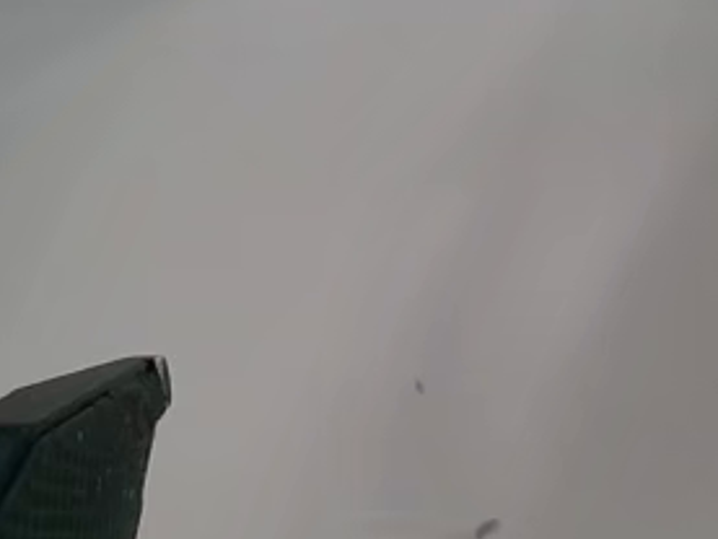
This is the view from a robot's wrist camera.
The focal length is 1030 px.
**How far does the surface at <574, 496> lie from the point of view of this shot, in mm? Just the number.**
175

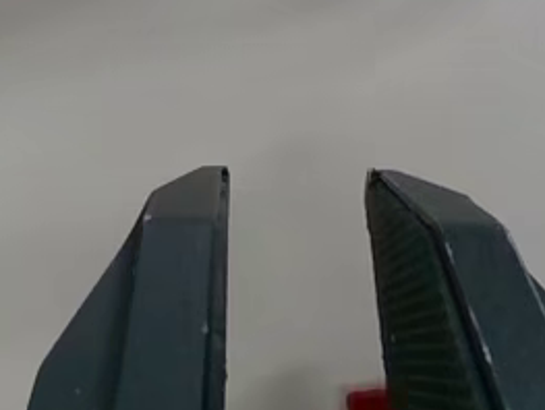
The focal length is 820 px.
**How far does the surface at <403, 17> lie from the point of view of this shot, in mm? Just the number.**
149

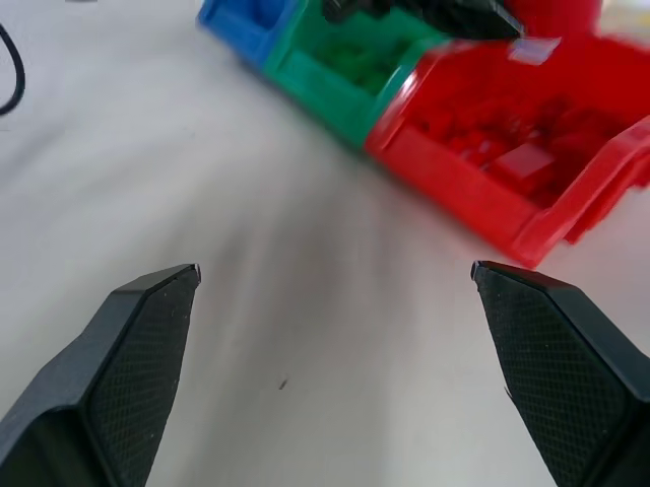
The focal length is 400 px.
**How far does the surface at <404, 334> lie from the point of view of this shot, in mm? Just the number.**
184

